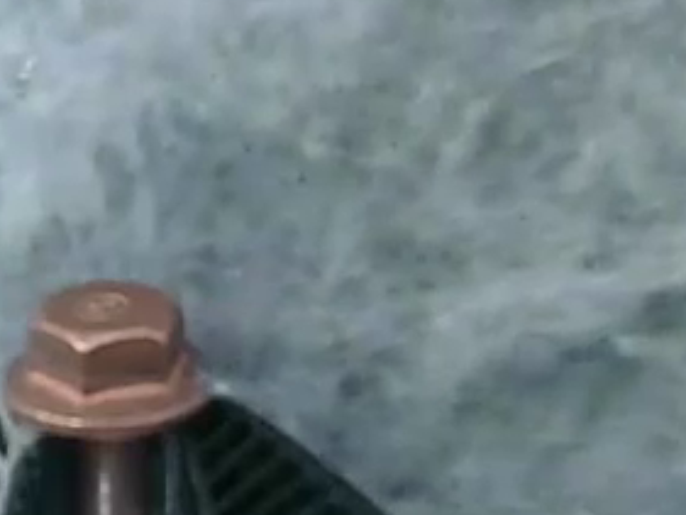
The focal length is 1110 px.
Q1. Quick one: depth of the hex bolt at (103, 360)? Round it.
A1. 11 cm from the camera.

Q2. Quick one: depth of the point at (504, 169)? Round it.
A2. 14 cm from the camera.

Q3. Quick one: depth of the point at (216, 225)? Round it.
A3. 13 cm from the camera.

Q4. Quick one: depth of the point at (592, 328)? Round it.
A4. 14 cm from the camera.

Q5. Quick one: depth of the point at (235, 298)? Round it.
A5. 14 cm from the camera.

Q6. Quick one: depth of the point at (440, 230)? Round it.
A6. 14 cm from the camera.

